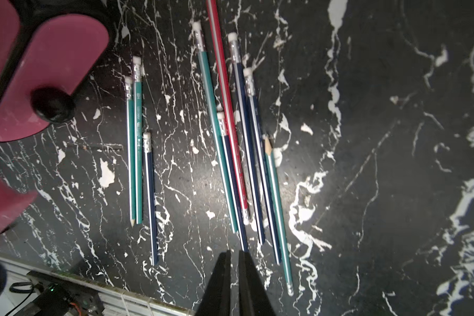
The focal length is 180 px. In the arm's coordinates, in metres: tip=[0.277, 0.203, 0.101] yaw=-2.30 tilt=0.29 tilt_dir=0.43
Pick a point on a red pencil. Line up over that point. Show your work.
Red pencil: at (241, 191)
Where the gripper would land: (259, 186)
Error right in the picture ≈ -0.017 m
Error up in the picture ≈ -0.008 m
Picture right, in the arm's axes = (cos(yaw), sin(yaw)) = (cos(-2.30), sin(-2.30)) = (-0.666, -0.746)
Picture up, in the arm's axes = (-sin(yaw), cos(yaw)) = (0.746, -0.666)
Move = error right × picture right + error up × picture up = -0.017 × (-0.666, -0.746) + (-0.008) × (0.746, -0.666) = (0.005, 0.018) m
New position = tip + move = (0.277, 0.203) + (0.005, 0.018) = (0.282, 0.221) m
Distance to move = √(0.005² + 0.018²) = 0.019 m
Lined up already (within 0.02 m)? 0.019 < 0.02, so yes
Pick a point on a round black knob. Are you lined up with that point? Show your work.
Round black knob: at (54, 105)
Where the gripper would land: (259, 186)
Error right in the picture ≈ -0.188 m
Error up in the picture ≈ 0.068 m
Picture right, in the arm's axes = (cos(yaw), sin(yaw)) = (cos(-2.30), sin(-2.30)) = (-0.666, -0.746)
Picture up, in the arm's axes = (-sin(yaw), cos(yaw)) = (0.746, -0.666)
Move = error right × picture right + error up × picture up = -0.188 × (-0.666, -0.746) + 0.068 × (0.746, -0.666) = (0.176, 0.095) m
New position = tip + move = (0.277, 0.203) + (0.176, 0.095) = (0.453, 0.298) m
Distance to move = √(0.176² + 0.095²) = 0.200 m
Lined up (within 0.02 m)? 0.200 ≥ 0.02, so no
